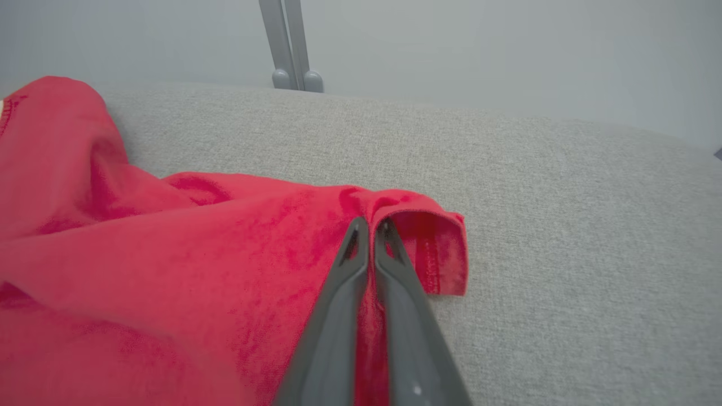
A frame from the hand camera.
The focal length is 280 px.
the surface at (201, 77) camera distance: 0.626 m
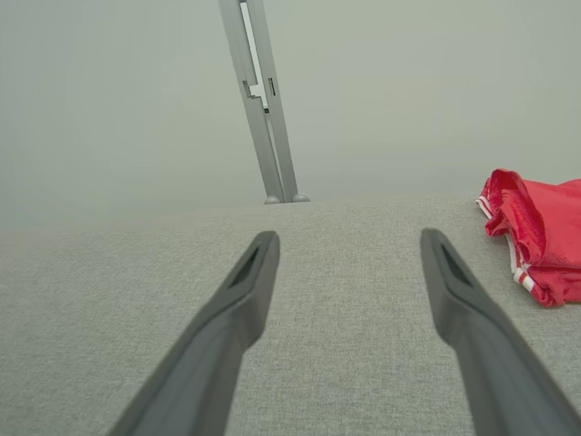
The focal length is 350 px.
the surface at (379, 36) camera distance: 0.640 m
